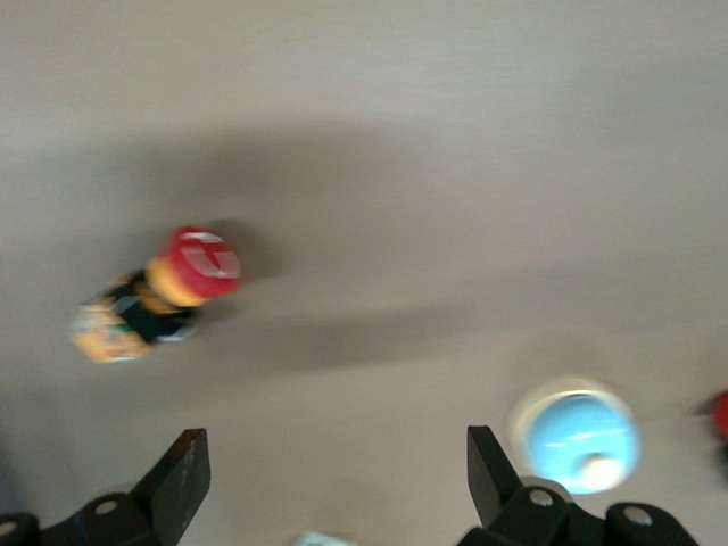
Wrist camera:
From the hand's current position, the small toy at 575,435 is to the right.
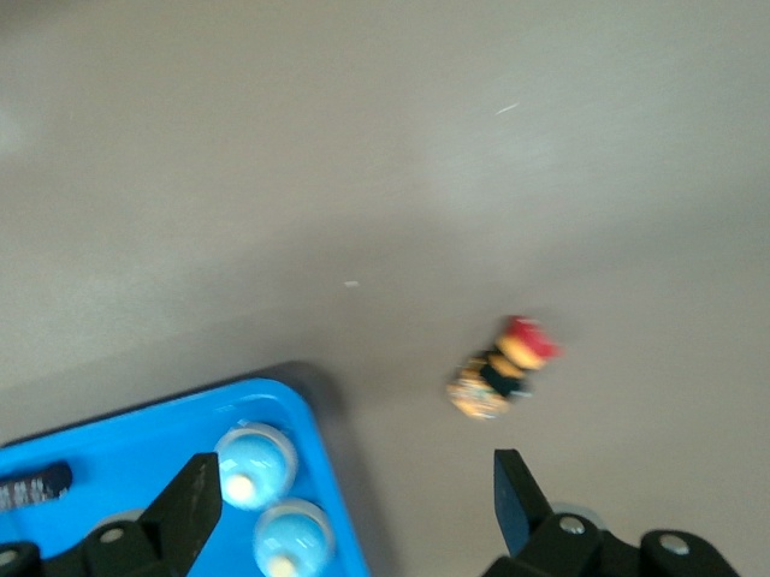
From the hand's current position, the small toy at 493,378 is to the right.
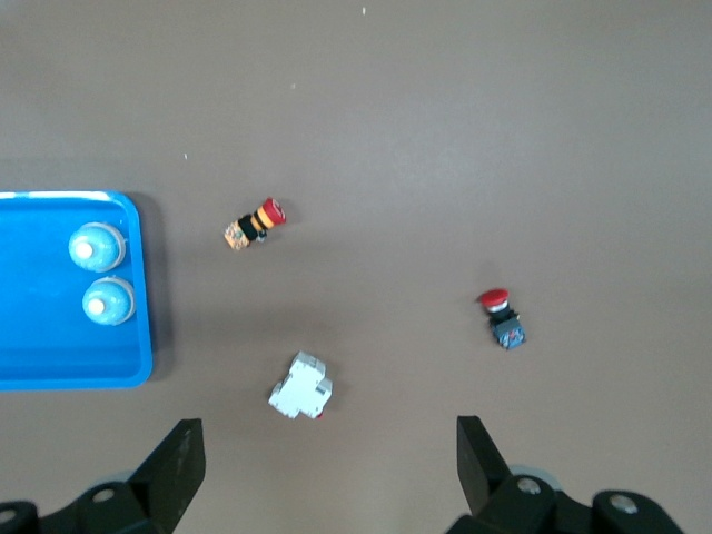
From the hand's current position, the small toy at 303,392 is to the left.
